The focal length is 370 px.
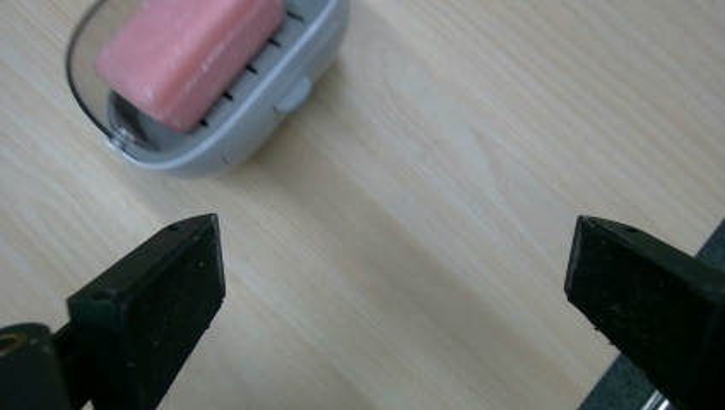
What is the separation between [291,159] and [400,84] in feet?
0.251

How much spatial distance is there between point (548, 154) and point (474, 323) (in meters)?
0.106

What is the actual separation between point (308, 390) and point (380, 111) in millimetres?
158

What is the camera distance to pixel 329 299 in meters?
0.201

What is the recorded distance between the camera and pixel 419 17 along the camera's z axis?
220 millimetres

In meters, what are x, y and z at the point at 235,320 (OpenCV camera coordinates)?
(-0.068, 0.062, 0.198)

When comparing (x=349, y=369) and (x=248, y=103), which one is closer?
(x=248, y=103)

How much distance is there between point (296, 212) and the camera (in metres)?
0.204

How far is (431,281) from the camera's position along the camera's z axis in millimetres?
205

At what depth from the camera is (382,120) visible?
21.2 centimetres

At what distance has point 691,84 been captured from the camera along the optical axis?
0.225 meters

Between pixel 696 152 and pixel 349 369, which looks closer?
pixel 349 369

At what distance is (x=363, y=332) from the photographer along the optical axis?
0.201 meters

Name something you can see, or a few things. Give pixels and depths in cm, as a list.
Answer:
- bar (187, 52): 14.7 cm
- dish (248, 110): 15.5 cm

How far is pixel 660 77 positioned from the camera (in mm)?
224

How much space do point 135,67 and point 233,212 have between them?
83 millimetres

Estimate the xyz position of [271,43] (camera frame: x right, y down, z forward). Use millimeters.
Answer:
(-43, -76, 175)

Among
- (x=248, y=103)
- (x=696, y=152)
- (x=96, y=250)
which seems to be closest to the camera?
(x=248, y=103)
